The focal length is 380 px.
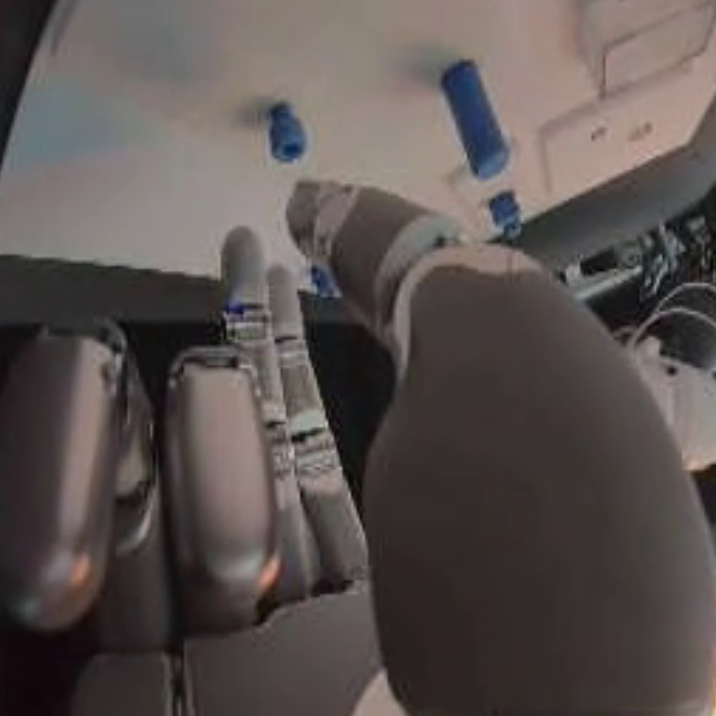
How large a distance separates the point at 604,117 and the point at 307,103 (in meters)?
0.197

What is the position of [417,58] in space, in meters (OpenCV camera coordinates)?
(0.025, -0.104, 0.144)

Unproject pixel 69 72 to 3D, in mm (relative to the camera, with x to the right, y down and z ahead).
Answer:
(-97, -76, 93)

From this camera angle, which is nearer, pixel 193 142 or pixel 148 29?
pixel 148 29

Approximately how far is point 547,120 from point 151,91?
0.222 meters

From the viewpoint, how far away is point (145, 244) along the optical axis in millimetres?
204

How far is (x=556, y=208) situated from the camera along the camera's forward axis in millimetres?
370

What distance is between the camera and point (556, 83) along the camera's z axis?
177 millimetres

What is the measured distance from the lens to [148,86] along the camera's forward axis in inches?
4.48

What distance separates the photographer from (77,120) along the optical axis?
0.366 feet

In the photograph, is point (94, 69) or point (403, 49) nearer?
point (94, 69)

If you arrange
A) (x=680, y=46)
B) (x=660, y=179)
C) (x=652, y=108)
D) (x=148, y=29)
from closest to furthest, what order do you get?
(x=148, y=29), (x=680, y=46), (x=652, y=108), (x=660, y=179)

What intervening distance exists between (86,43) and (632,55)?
22.9cm

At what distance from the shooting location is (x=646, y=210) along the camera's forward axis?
48.6 centimetres

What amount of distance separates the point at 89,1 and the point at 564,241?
58.4 cm

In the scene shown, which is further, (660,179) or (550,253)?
(550,253)

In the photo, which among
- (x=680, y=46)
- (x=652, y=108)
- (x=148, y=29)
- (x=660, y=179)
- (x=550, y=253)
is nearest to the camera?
(x=148, y=29)

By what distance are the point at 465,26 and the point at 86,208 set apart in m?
0.187

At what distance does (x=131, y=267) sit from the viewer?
0.743 feet

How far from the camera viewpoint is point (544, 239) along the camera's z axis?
0.457 metres

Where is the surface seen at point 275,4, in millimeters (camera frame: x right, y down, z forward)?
(-28, -94, 104)

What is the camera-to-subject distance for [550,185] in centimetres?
29.7

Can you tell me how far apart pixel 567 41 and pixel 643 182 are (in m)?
0.330
